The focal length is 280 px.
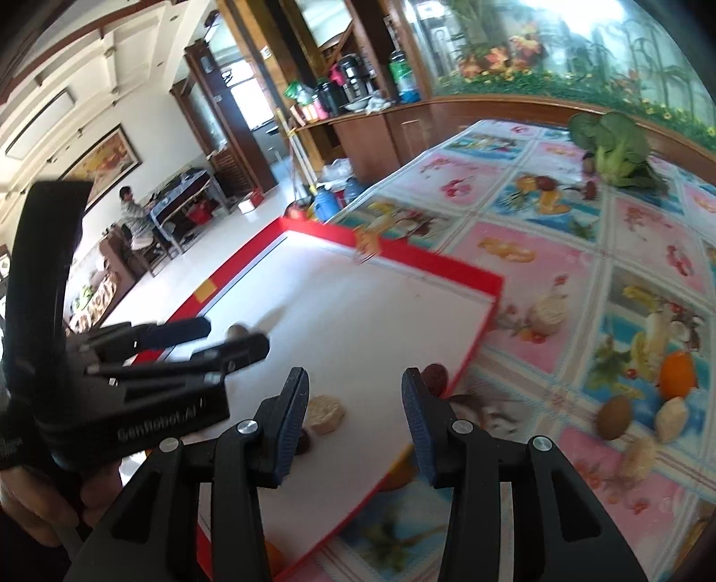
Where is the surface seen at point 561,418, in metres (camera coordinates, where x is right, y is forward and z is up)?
(0.116, 0.113, -0.065)

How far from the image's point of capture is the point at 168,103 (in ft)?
9.64

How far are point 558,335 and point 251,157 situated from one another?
3.78 m

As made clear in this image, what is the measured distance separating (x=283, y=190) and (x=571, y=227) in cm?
336.4

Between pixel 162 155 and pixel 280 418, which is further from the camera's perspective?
pixel 162 155

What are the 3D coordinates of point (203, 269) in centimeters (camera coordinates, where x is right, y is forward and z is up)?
(-144.2, 234.6, 31.8)

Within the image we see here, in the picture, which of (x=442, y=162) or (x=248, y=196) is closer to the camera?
(x=442, y=162)

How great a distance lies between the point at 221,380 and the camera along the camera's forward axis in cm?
9.8

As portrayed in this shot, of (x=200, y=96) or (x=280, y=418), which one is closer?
(x=280, y=418)

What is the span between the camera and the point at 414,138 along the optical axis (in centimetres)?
123.4

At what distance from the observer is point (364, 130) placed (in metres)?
1.31

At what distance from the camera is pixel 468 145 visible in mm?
387

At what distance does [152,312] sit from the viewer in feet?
7.29

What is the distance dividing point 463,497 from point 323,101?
1.78 meters

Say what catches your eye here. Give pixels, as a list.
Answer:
- patterned table (604, 251)

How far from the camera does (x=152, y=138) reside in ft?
9.91

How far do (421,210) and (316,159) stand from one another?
1.92m

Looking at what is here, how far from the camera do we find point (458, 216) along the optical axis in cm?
26.7
